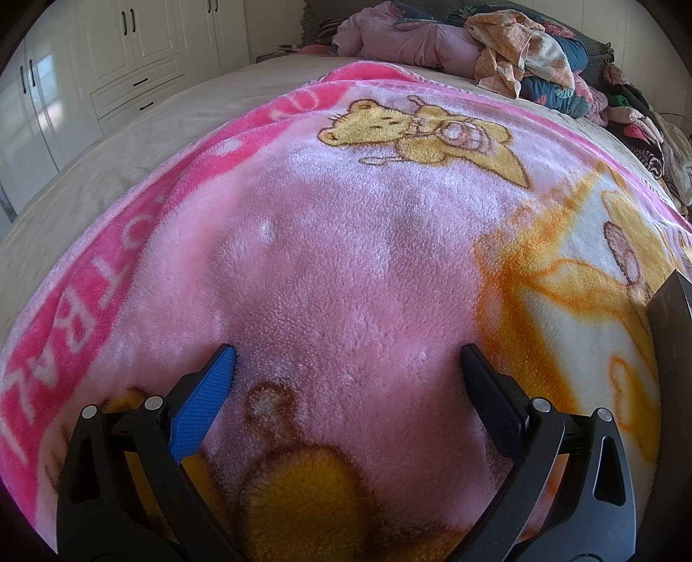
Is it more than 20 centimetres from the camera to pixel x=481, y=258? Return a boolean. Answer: false
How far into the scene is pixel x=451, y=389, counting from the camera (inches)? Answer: ~3.3 inches
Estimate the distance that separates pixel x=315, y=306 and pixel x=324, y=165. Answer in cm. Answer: ~11.5 centimetres
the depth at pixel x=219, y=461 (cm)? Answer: ~6.9 centimetres
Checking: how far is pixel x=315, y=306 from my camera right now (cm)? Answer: ~10.3 centimetres
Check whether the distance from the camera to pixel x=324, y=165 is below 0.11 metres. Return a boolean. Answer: false
